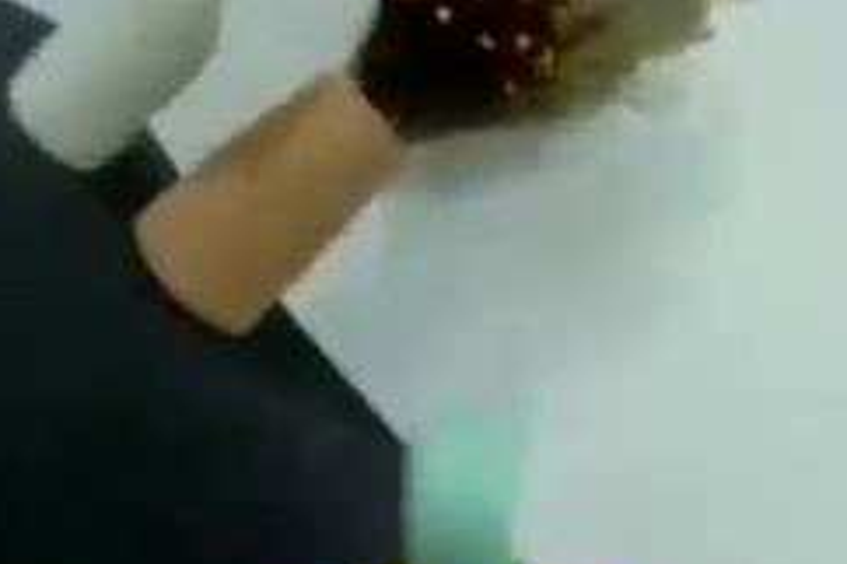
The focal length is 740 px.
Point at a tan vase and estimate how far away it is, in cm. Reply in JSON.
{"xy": [264, 208], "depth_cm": 35.4}
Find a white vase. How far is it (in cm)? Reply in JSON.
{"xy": [117, 54], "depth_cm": 33.8}
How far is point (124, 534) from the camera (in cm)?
20.3
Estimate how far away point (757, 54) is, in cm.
48.4
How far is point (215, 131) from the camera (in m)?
0.513
